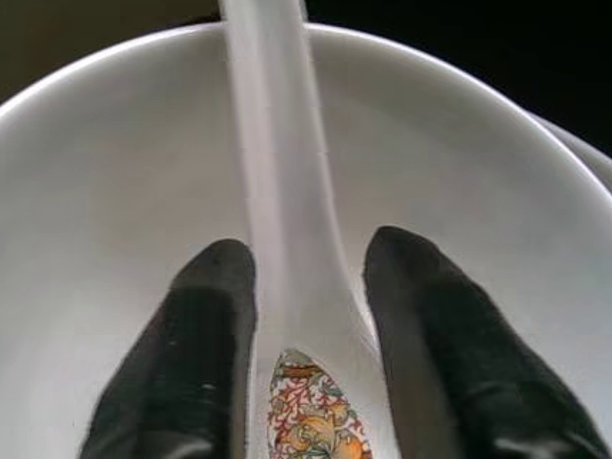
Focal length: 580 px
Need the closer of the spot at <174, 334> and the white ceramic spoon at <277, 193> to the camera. the spot at <174, 334>
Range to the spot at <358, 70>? 120 mm
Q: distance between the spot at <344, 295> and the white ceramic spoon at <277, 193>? 27 mm
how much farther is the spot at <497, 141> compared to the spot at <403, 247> 28 mm
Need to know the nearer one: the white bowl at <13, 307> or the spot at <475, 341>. the spot at <475, 341>
